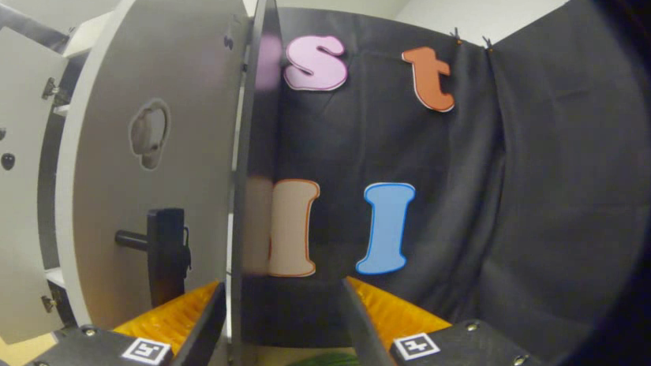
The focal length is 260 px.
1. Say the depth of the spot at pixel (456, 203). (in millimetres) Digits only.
745
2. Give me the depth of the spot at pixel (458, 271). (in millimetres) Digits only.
745
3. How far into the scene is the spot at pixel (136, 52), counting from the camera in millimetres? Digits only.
102
